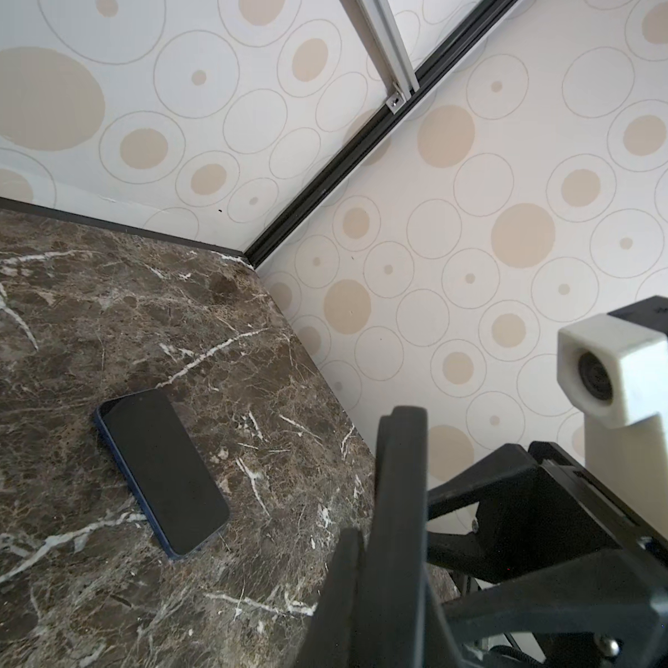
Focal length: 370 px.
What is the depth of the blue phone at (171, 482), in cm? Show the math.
True span ≈ 14.7 cm
Endpoints: (124, 396), (204, 543)
Span in pixels = √((204 − 124)² + (543 − 396)²) = 167 px
Distance = focal length × true span ÷ span in pixels = 370 × 14.7 ÷ 167 = 32.6 cm
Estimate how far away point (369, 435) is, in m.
0.770
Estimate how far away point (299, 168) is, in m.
0.697
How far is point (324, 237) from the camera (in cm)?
77.6
